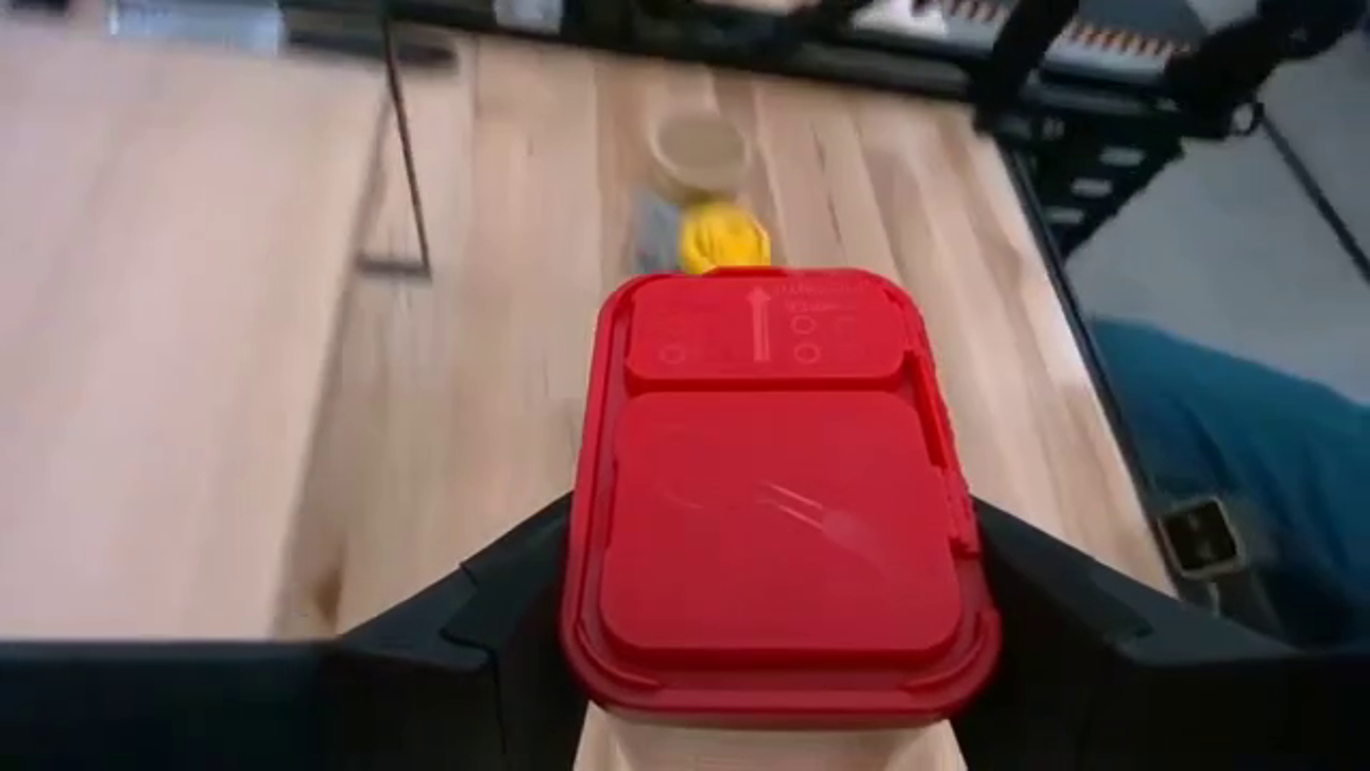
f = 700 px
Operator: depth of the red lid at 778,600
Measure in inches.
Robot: 2.9
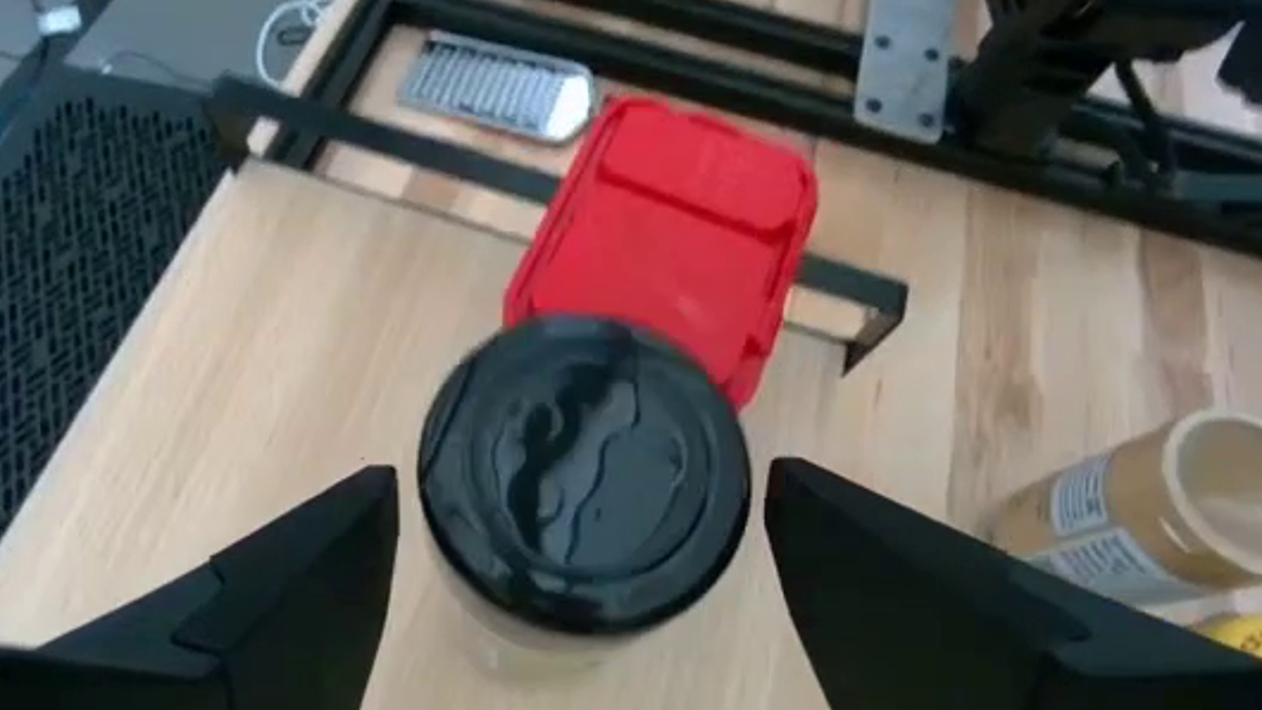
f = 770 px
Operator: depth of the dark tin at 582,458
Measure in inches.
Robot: 4.0
